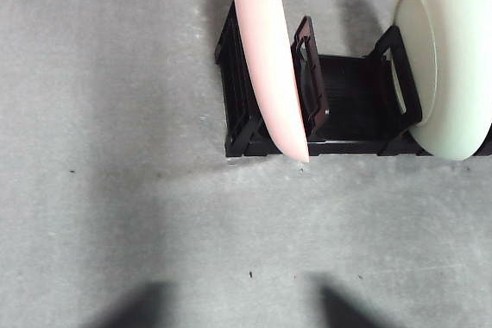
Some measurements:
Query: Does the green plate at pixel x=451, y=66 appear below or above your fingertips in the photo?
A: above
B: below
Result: A
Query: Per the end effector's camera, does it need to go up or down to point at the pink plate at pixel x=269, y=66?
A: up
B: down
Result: A
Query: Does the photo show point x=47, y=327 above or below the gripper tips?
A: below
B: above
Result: A
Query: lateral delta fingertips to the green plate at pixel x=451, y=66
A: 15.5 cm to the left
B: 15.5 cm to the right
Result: B
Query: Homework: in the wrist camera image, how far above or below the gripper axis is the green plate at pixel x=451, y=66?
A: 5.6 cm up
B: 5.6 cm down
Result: A
